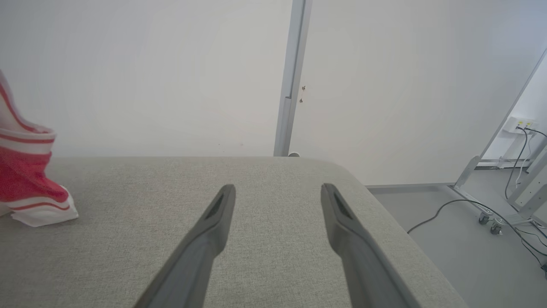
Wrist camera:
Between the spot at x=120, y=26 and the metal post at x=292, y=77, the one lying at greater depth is the metal post at x=292, y=77.
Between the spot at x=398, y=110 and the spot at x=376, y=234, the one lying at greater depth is the spot at x=398, y=110.
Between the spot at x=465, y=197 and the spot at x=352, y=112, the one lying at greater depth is the spot at x=465, y=197.
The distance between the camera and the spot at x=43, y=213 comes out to 9.2 inches.
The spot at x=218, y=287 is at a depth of 8.4 inches.
